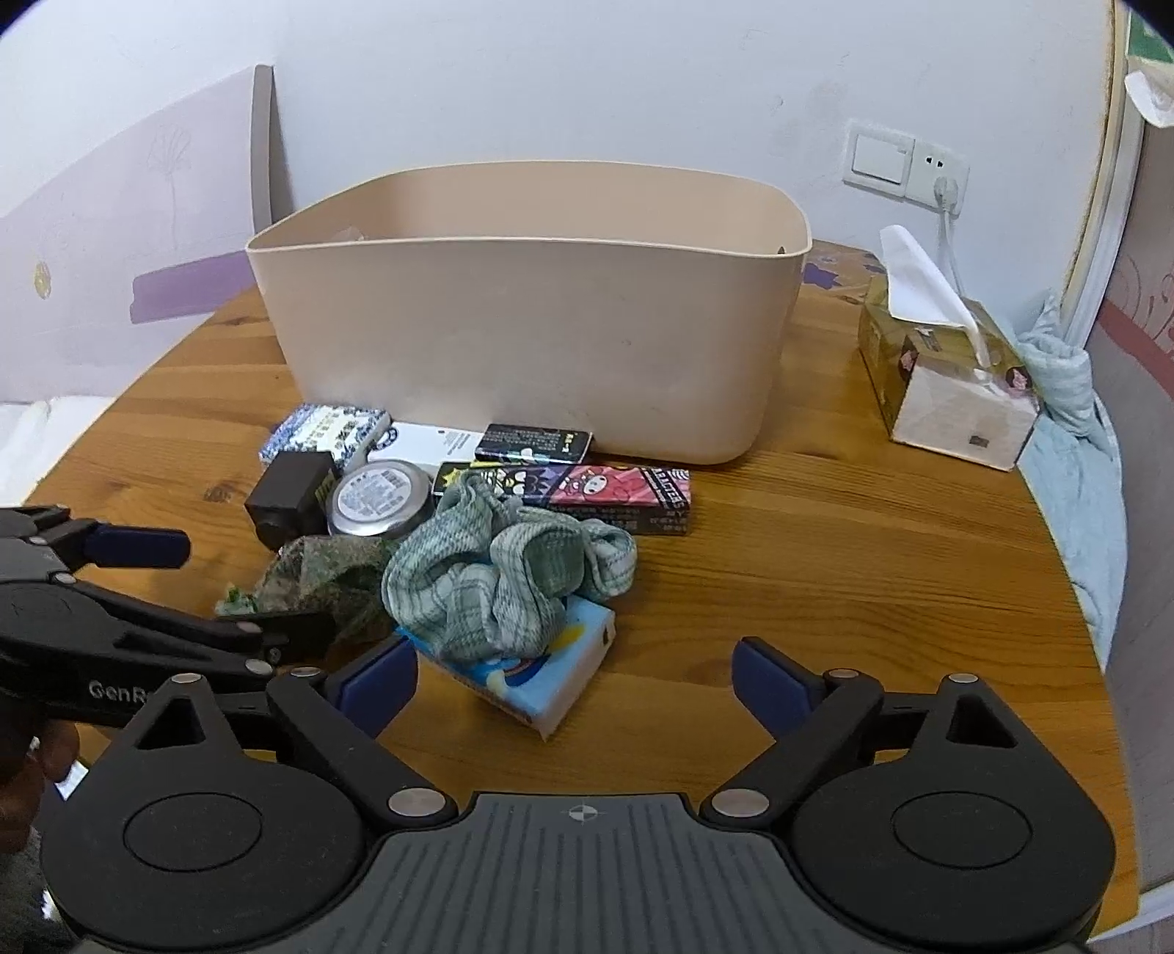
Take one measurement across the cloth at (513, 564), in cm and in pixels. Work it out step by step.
Actual size: about 5.5 cm
Opposite edges: (473, 661), (537, 508)
Size in pixels = sqrt((537 - 473)^2 + (661 - 508)^2) = 166 px
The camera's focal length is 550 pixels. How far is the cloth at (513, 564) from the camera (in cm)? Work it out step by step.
Depth = focal length * actual size / size in pixels = 550 * 5.5 / 166 = 18.2 cm
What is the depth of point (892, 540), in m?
0.24
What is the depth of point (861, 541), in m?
0.24
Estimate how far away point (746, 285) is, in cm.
19.0
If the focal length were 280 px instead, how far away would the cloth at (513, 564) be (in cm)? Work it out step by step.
Depth = focal length * actual size / size in pixels = 280 * 5.5 / 166 = 9.3 cm
